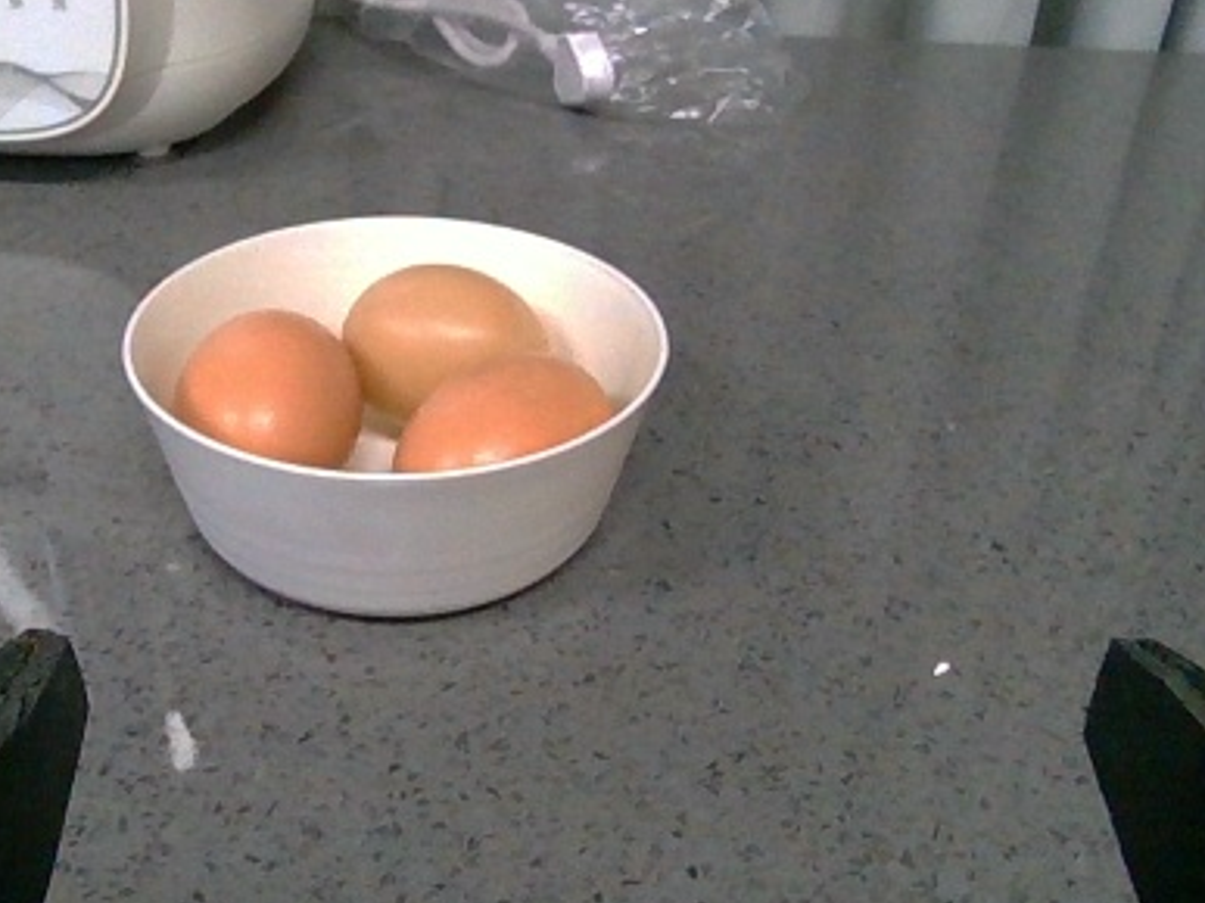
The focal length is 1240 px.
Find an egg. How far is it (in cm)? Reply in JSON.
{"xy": [269, 390], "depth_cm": 26.7}
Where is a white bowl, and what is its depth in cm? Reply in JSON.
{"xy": [359, 540], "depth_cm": 24.0}
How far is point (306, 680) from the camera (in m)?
0.247
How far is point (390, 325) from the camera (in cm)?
29.6
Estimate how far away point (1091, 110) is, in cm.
58.2
